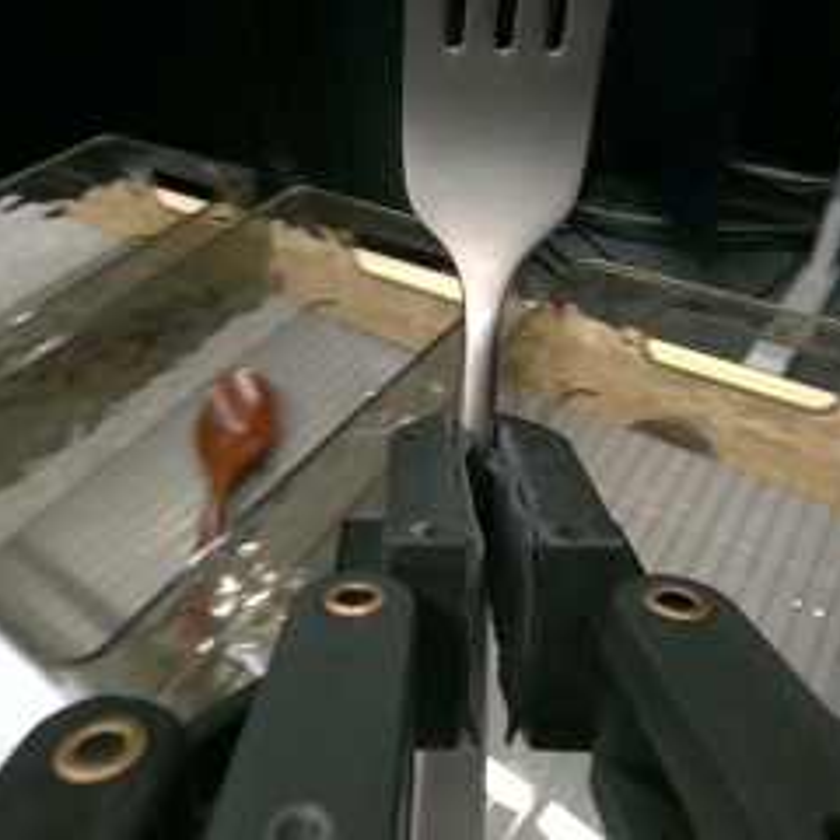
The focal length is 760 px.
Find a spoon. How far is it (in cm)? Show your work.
Location: (239, 414)
Endpoints: (201, 456), (260, 456)
Size in pixels = 260 − 201 = 59 px
Real size ≈ 2.9 cm
Distance from the camera = focal length × real size ÷ size in pixels = 760 × 2.9 ÷ 59 = 37.4 cm
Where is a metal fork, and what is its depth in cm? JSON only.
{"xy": [502, 99], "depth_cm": 8.3}
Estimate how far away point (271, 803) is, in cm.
4.7
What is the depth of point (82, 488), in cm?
37.3
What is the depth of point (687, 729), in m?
0.054
